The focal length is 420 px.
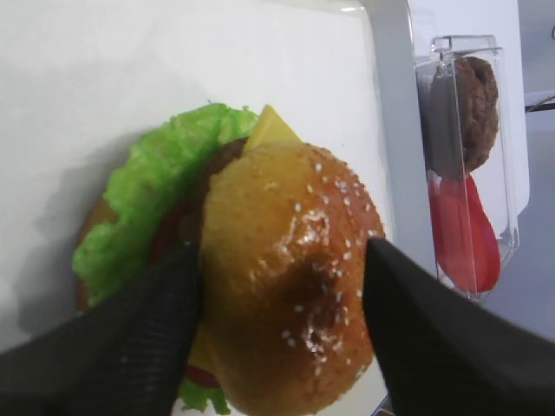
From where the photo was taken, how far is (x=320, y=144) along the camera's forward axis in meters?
0.244

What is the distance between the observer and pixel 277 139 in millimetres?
139

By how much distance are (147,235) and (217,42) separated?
97mm

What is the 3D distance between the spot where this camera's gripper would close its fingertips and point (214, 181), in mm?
36

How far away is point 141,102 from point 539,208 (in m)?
1.506

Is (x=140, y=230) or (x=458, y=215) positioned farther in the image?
(x=458, y=215)

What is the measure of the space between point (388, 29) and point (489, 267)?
0.178 m

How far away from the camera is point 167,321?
9.2 centimetres

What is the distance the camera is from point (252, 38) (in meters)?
0.202

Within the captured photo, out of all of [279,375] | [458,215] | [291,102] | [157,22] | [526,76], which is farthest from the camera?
[526,76]

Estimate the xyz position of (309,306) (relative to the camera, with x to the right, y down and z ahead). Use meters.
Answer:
(0.008, 0.031, 0.113)

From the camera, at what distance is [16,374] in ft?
0.185

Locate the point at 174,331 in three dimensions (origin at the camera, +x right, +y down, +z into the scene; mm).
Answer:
(-24, 33, 97)

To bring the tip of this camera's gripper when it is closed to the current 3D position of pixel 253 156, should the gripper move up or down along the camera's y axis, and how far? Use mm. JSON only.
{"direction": "up", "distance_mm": 37}

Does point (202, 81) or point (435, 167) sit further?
point (435, 167)

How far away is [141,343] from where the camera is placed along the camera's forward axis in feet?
0.249

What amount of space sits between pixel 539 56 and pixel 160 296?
144.7 cm

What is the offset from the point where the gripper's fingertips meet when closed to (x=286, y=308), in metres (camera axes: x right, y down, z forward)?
(0.001, 0.003, -0.011)

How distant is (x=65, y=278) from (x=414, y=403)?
10.9cm

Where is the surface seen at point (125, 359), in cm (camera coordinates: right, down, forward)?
(-2.4, 2.7, 6.7)

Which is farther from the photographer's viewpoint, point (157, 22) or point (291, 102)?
point (291, 102)

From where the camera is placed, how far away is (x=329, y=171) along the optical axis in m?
0.130

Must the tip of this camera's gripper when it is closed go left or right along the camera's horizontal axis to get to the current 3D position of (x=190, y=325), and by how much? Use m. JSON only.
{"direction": "left", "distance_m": 0.024}

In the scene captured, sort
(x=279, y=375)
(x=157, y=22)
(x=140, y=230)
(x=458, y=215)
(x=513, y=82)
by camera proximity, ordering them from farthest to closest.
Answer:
(x=513, y=82)
(x=458, y=215)
(x=157, y=22)
(x=140, y=230)
(x=279, y=375)

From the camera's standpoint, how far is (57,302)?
0.441 feet

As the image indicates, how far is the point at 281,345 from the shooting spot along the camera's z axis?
0.106 m

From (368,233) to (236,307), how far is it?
5.2cm
